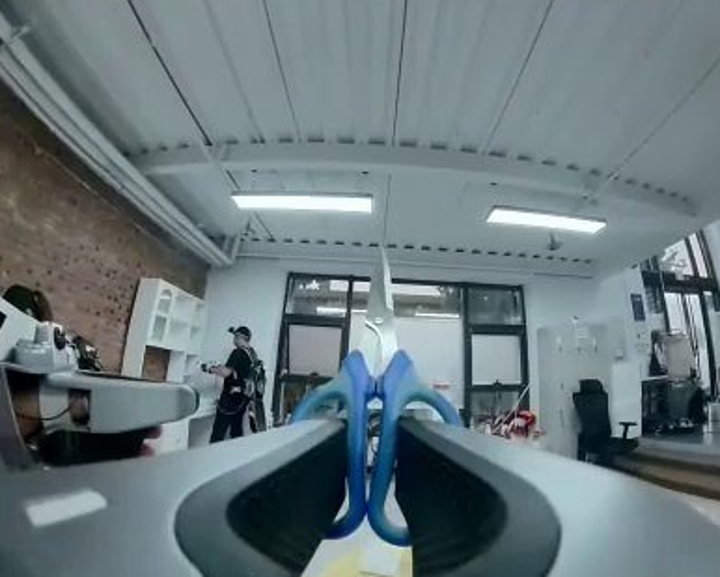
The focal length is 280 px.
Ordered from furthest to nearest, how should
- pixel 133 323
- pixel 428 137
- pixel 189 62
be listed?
pixel 133 323 → pixel 428 137 → pixel 189 62

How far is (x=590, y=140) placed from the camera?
1532 mm

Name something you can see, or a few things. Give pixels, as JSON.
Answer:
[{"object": "scissors", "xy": [370, 424]}]

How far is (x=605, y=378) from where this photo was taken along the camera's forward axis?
2.630 m

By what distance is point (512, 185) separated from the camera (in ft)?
7.201

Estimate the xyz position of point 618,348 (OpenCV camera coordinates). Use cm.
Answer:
(339.2, 82.2, 283.4)

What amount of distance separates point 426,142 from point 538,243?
7.341ft

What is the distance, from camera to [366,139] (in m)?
1.903

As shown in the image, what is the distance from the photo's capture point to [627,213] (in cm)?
219.6

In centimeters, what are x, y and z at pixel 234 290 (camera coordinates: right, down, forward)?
(-173.6, 3.1, 370.1)

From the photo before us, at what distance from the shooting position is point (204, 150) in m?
1.879

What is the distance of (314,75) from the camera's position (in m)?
1.417

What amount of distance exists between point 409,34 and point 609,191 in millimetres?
2048

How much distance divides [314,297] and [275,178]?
1865mm

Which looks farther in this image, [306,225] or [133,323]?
[306,225]

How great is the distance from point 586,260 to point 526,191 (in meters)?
2.199

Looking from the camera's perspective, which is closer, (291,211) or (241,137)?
(241,137)

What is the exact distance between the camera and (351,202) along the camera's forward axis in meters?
2.105
